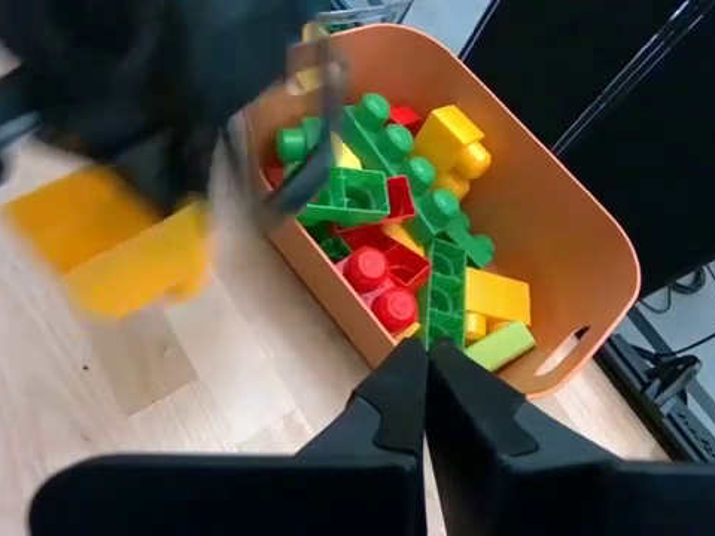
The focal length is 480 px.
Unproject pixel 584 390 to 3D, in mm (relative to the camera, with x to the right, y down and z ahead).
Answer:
(197, 107, 406)

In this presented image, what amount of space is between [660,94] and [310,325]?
1226 mm

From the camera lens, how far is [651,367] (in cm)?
42.1

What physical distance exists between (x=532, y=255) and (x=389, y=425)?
1.178 feet

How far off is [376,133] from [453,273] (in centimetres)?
12.8

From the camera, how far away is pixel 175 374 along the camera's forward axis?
322 mm

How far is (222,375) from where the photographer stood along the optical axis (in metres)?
0.330

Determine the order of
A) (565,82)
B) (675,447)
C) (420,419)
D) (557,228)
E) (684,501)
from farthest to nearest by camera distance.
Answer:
(565,82)
(675,447)
(557,228)
(420,419)
(684,501)

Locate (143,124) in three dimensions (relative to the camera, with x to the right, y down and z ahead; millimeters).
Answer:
(-77, -52, 177)

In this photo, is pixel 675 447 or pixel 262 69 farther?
pixel 675 447

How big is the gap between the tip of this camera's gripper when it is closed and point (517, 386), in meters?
0.238

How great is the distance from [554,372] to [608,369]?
169 mm

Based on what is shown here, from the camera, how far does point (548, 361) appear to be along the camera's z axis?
12.40 inches

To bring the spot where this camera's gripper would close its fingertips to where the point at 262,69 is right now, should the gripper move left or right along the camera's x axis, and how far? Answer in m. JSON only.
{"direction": "left", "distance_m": 0.047}

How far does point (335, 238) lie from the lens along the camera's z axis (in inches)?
13.63

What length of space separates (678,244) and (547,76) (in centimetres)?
63.1

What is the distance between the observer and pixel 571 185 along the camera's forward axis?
1.144ft

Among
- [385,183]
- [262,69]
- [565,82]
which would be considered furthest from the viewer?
[565,82]

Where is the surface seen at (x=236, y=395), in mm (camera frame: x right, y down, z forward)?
(-81, 86, 326)

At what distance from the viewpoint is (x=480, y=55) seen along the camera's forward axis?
161.7 cm

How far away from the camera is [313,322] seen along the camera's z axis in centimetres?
36.7

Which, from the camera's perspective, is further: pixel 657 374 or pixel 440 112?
pixel 657 374

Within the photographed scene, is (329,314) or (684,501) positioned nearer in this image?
(684,501)

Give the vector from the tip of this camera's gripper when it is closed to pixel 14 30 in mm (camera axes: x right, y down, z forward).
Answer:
(-126, -95, 50)

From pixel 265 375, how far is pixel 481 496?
0.952ft

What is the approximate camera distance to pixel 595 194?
4.693 ft

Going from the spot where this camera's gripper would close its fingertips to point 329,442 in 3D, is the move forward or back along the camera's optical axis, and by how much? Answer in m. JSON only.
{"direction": "back", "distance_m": 0.049}
